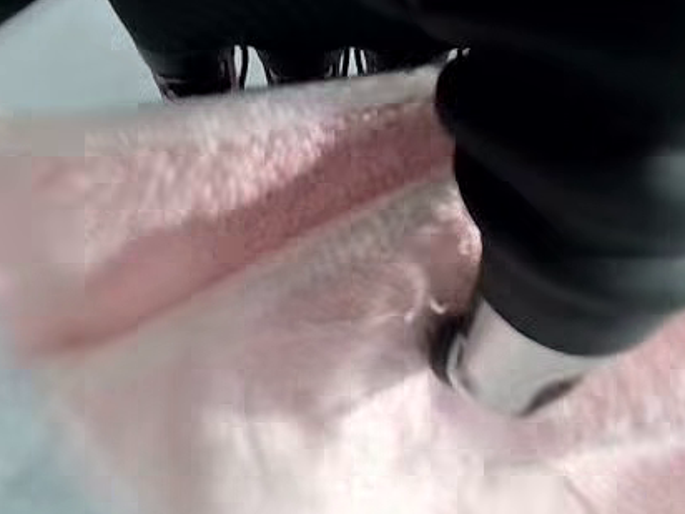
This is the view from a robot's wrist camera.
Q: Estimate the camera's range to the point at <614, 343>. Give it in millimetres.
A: Around 81 mm.
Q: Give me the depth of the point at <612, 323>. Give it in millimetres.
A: Looks like 76 mm.
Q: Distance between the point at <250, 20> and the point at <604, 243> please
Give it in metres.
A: It's about 0.07 m.
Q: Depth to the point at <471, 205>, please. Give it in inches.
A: The depth is 3 in.
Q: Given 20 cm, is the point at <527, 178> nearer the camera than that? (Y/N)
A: Y
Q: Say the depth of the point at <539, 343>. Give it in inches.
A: 4 in or so.
